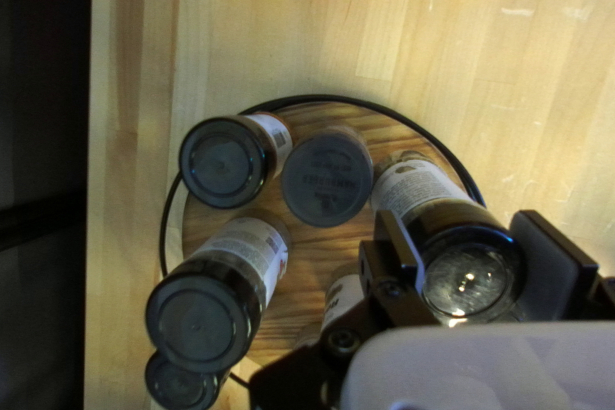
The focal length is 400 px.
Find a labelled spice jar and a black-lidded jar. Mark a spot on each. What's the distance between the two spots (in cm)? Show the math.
Labelled spice jar: pixel (237, 146), depth ≈ 19.0 cm
Black-lidded jar: pixel (470, 282), depth ≈ 14.5 cm
Offset across the image ≈ 10.6 cm
Depth offset = 19.0 - 14.5 = 4.5 cm
Distance = sqrt(offset across the image^2 + depth offset^2) = sqrt(10.6^2 + 4.5^2) = 11.5 cm
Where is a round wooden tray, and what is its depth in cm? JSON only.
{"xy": [324, 248], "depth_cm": 30.9}
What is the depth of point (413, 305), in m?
0.108
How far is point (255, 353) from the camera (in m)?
0.341
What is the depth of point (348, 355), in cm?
9.8
